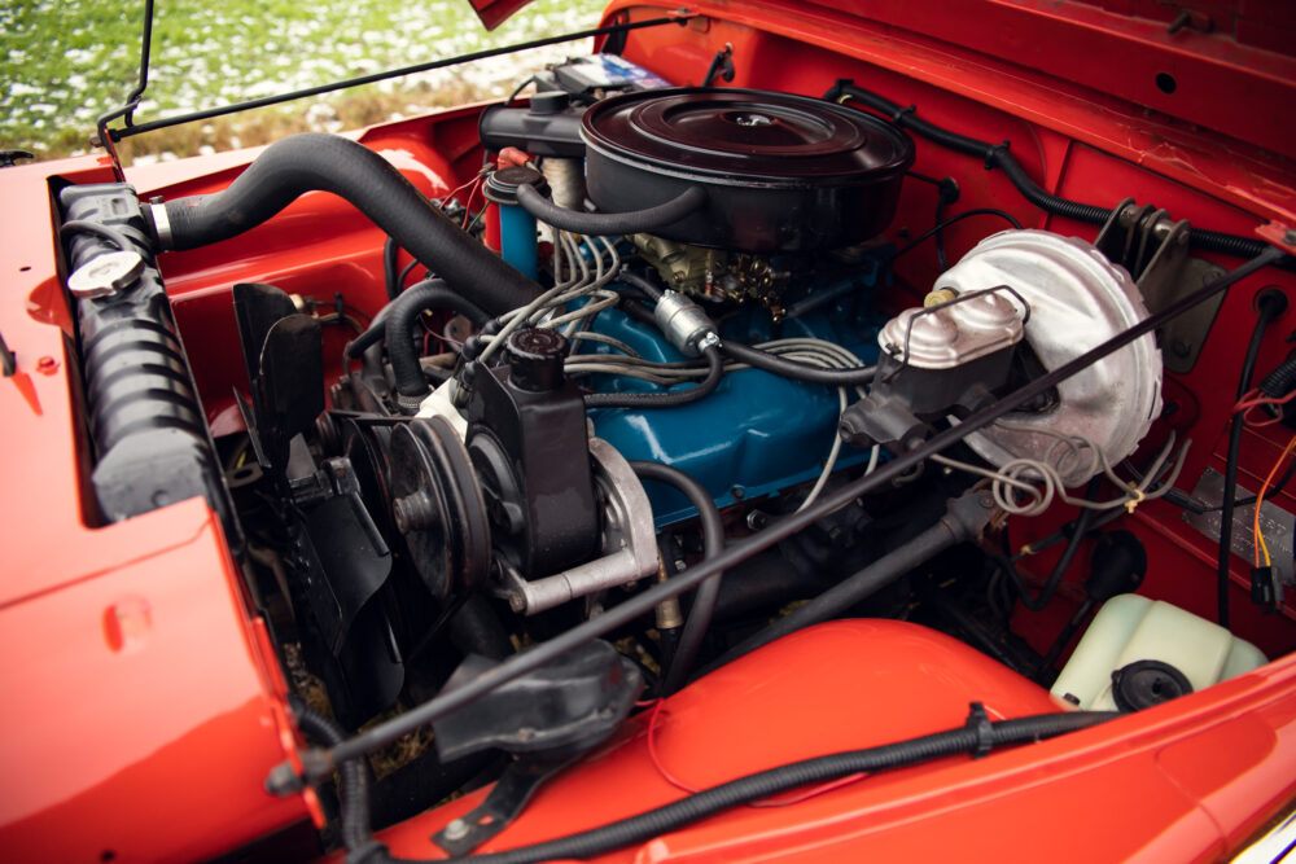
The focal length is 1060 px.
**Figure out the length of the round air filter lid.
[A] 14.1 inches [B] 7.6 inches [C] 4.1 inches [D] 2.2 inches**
A

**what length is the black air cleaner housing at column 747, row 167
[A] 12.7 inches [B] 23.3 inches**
A

